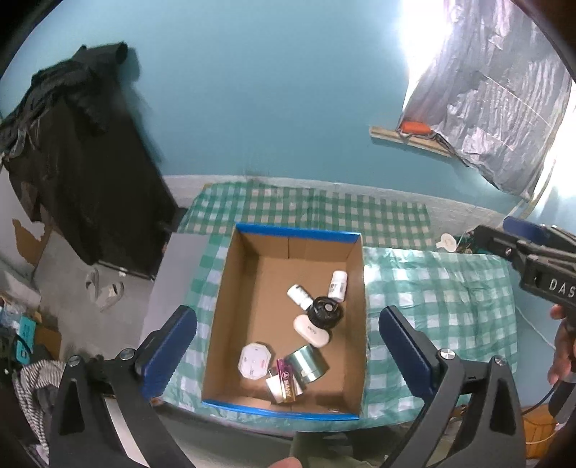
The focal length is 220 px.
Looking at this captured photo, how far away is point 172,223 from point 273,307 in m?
1.021

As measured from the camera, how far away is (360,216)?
0.939 metres

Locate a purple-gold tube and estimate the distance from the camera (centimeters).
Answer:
(286,379), 31.1 centimeters

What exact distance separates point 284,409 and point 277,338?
0.466 feet

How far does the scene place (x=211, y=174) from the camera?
3.333 feet

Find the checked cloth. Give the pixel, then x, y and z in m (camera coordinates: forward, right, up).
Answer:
(439, 288), at (0.422, 0.361, -0.108)

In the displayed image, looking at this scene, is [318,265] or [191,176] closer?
[318,265]

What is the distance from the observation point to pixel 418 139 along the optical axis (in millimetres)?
673

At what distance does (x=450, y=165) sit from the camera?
738 millimetres

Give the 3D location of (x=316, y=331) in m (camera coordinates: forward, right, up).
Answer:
(0.364, 0.053, -0.157)

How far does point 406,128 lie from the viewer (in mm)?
651

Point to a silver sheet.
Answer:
[485,107]

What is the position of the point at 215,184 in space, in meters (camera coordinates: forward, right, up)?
(1.030, -0.351, 0.285)

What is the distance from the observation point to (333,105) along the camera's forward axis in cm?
65.3

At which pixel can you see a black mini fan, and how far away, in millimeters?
(325, 311), 368 millimeters

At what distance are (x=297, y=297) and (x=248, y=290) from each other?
3.99 inches

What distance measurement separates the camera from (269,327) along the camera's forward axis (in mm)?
393

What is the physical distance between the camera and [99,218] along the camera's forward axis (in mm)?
641

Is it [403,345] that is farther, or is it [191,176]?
[191,176]

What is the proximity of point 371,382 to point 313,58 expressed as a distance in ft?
2.819

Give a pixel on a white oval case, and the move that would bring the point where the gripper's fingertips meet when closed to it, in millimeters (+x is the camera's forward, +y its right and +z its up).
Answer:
(311,330), offset (236, 45, -121)

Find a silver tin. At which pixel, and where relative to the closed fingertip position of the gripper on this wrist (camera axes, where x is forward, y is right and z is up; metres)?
[306, 361], offset (0.198, 0.033, -0.163)

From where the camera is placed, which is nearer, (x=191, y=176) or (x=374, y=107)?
(x=374, y=107)
